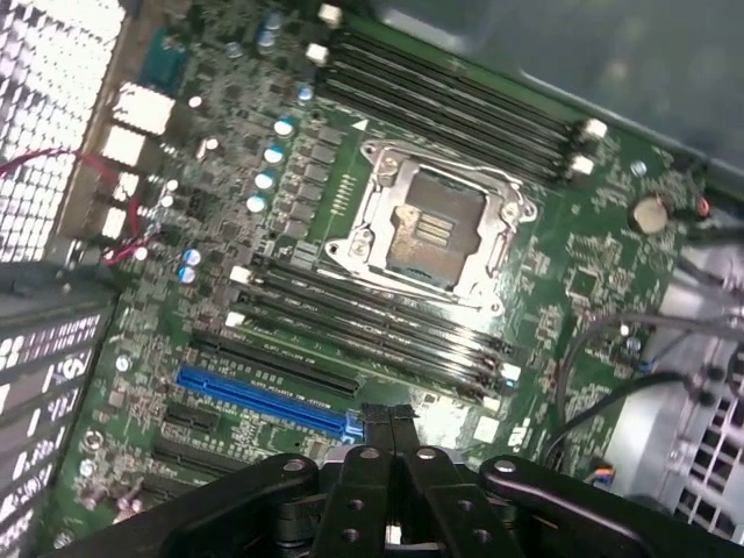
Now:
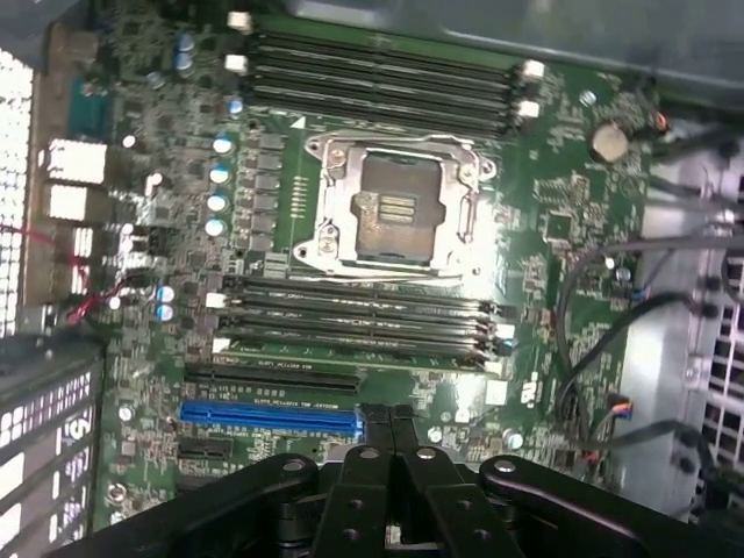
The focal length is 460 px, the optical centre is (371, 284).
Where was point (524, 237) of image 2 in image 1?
[548, 286]
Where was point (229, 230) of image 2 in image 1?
[268, 210]
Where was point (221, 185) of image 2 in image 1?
[272, 165]
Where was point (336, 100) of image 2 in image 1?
[401, 111]
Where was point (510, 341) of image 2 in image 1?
[512, 382]
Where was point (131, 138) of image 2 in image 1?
[198, 100]
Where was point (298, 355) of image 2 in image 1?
[307, 347]
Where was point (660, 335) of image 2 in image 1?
[654, 411]
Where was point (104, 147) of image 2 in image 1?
[172, 101]
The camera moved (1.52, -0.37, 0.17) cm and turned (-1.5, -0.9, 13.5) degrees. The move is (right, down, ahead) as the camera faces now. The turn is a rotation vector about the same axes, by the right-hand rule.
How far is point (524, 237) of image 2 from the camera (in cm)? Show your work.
Same point in image 1: (548, 286)
Lens distortion: small
With the camera's turn undone = (548, 286) rotated by (1.5, 0.9, -13.5) degrees = (551, 231)
Shift in x = 551 − 524 = 27 px
Pixels from centre = 551 − 371 = 180 px
Depth = (focal length × move right − pixels from centre × move ahead) ÷ shift = (460 × 1.52 − 180 × 0.17) ÷ 27 = (699.2 − 30.6) ÷ 27 = 668.6 ÷ 27 = 24.8 cm
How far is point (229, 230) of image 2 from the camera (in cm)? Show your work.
Same point in image 1: (268, 210)
Lens distortion: small
With the camera's turn undone = (268, 210) rotated by (1.5, 0.9, -13.5) degrees = (259, 223)
Shift in x = 259 − 229 = 30 px
Pixels from centre = 259 − 371 = -112 px
Depth = (focal length × move right − pixels from centre × move ahead) ÷ shift = (460 × 1.52 − (-112) × 0.17) ÷ 30 = (699.2 − (-19.04)) ÷ 30 = 718.24 ÷ 30 = 23.9 cm
